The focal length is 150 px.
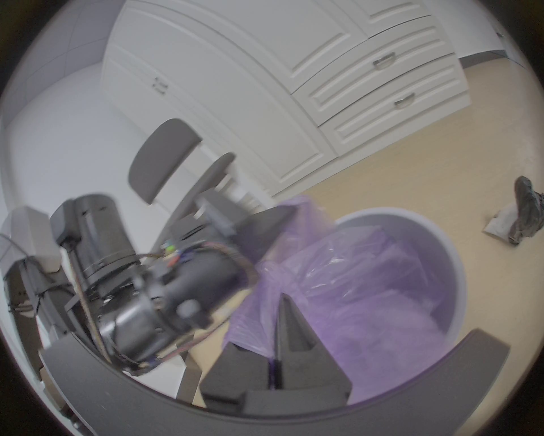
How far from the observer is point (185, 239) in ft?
0.379

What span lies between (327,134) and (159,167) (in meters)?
0.758

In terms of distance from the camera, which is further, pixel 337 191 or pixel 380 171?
pixel 337 191

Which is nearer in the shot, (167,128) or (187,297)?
(187,297)

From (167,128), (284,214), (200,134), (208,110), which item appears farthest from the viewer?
(200,134)

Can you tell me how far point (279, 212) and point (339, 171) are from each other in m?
0.720

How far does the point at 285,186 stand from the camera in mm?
878

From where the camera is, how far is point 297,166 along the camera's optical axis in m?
0.761

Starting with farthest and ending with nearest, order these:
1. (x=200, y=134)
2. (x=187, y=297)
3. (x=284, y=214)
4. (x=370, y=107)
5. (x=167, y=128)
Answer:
1. (x=200, y=134)
2. (x=167, y=128)
3. (x=370, y=107)
4. (x=284, y=214)
5. (x=187, y=297)

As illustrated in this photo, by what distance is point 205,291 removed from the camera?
0.080m

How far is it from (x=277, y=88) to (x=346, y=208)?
0.572 m

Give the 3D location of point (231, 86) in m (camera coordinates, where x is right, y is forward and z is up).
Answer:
(-0.180, 0.507, 0.589)

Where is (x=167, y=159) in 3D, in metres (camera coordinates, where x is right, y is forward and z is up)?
(-0.447, 0.518, 0.249)

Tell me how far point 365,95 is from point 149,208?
4.470 feet

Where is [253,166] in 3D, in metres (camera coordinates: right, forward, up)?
(-0.108, 0.820, 0.302)

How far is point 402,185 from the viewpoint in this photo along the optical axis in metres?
0.398

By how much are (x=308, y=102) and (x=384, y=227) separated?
0.590 metres

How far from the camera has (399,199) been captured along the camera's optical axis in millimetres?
384

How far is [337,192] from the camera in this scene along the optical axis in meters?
0.647

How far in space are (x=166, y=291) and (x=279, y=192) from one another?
2.923 ft

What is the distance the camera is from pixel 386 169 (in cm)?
48.6

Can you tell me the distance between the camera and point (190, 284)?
0.077 meters

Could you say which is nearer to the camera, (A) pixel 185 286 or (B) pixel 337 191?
(A) pixel 185 286
